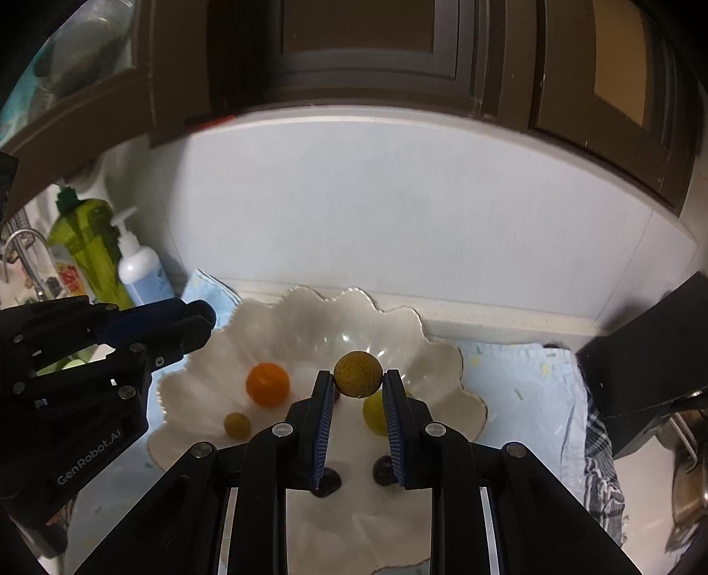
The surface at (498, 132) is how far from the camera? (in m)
~0.193 m
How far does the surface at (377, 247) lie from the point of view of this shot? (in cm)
~26.8 cm
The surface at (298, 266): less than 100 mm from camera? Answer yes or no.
No
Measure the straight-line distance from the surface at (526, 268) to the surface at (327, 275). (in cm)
~22.3 cm
